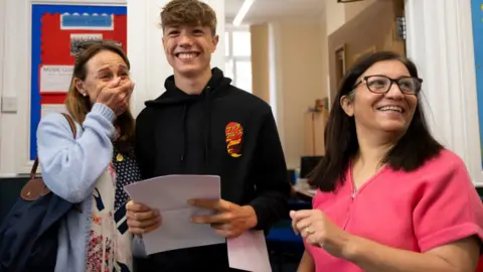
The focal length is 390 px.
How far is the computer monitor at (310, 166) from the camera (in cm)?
439.5
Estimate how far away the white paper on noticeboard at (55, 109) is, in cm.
186.1
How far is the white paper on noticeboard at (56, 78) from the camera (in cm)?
186.1
